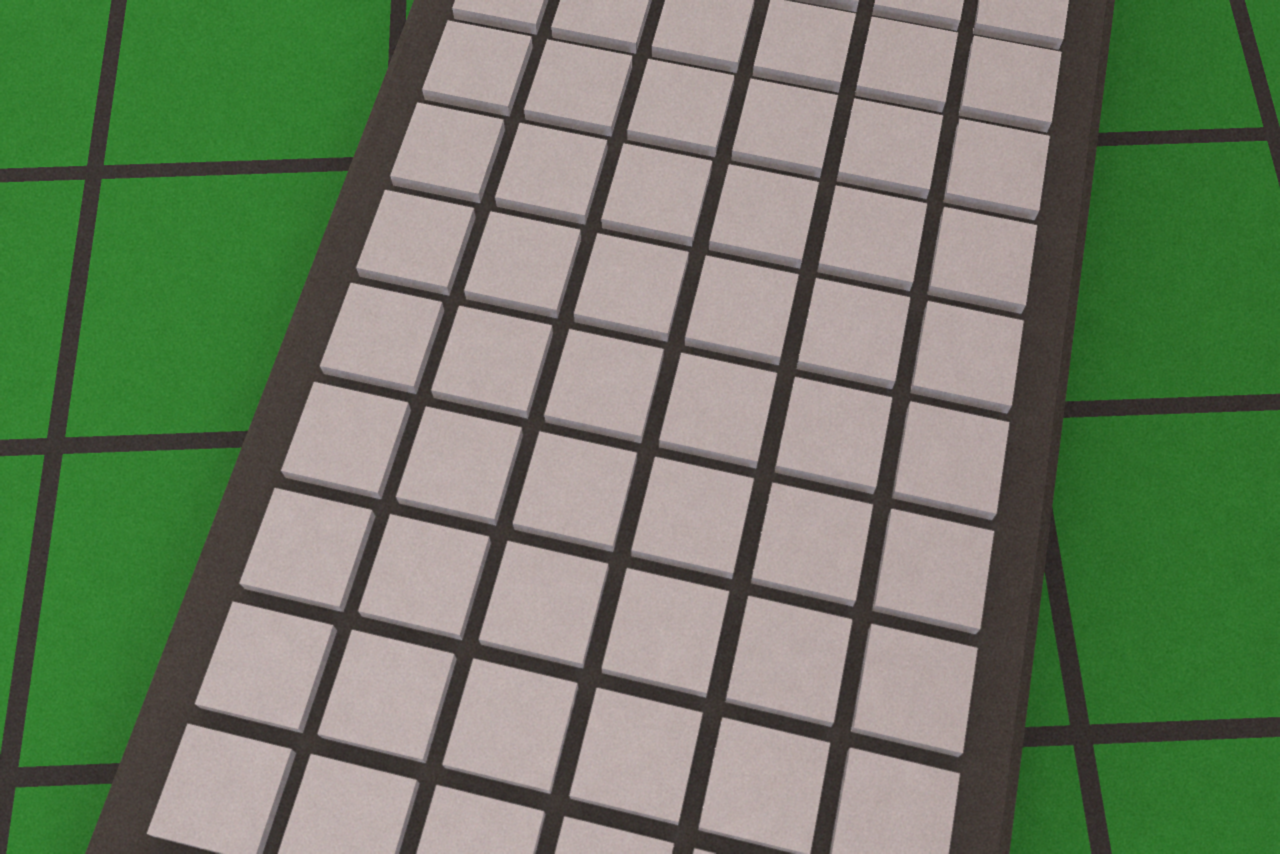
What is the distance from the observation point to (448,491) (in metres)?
0.214

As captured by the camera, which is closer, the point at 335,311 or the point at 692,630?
the point at 692,630

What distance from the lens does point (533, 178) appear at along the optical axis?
0.238 m

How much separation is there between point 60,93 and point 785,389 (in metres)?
0.155

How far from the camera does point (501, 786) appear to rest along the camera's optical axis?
199 mm

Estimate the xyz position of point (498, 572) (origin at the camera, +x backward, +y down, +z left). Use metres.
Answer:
(-0.209, 0.022, 0.022)

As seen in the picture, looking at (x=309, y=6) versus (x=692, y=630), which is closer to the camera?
(x=692, y=630)

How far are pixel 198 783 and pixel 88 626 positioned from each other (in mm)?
42

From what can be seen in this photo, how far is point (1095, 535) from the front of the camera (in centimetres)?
22.9

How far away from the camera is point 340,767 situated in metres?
0.197

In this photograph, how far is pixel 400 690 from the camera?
0.662 feet

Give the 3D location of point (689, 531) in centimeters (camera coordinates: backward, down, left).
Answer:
(-21.2, 1.6, -0.8)

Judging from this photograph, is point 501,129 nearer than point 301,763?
No

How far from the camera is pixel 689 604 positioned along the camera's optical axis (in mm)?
207

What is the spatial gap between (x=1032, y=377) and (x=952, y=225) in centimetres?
3.0

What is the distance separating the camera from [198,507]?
0.759 ft

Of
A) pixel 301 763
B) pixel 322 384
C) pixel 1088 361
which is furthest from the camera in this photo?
pixel 1088 361

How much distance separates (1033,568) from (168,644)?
0.134m

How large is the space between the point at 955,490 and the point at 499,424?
73mm

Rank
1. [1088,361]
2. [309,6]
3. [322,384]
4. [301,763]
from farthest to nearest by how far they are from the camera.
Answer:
[309,6]
[1088,361]
[322,384]
[301,763]

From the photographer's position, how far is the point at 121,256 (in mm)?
251

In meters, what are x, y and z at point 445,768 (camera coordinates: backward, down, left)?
(-0.200, 0.050, 0.029)

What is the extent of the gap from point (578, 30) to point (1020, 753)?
147 millimetres
